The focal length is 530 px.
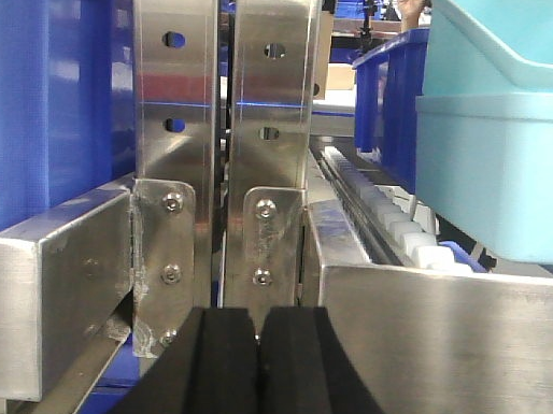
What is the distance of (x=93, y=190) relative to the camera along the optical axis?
1.062 feet

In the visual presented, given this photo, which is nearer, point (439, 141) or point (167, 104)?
point (167, 104)

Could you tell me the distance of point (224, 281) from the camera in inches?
13.98

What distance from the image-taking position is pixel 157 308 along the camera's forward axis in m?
0.358

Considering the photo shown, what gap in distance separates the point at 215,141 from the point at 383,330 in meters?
0.156

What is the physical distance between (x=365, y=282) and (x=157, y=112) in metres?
0.167

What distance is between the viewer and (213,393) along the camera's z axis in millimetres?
89

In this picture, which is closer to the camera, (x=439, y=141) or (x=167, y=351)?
(x=167, y=351)

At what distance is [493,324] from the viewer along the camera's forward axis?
0.758 ft

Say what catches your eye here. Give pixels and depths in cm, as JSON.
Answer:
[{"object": "shelf tier", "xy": [455, 312], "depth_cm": 22.9}, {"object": "perforated steel uprights", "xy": [267, 90], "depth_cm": 31.4}]

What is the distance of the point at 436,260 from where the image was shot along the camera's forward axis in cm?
34.4

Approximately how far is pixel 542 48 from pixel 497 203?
0.876ft

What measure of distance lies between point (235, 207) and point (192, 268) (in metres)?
0.051

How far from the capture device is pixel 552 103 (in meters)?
0.320

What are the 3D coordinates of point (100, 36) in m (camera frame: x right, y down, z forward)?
(-0.112, -0.109, 0.331)

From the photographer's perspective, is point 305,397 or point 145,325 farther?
point 145,325

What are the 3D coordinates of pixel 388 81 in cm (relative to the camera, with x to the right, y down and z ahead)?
(14.7, -16.5, 70.1)

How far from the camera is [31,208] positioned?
27.0 cm
